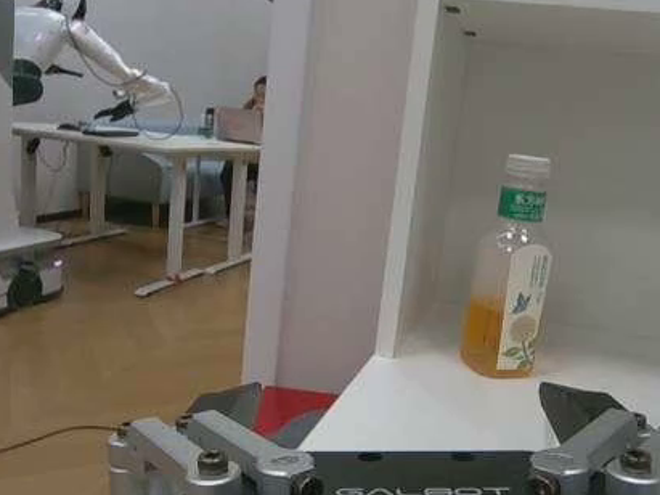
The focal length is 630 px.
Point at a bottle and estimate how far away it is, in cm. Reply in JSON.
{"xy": [501, 335], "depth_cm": 56.8}
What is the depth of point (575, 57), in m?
0.732
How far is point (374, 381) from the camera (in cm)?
54.5
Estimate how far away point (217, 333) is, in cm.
271.2
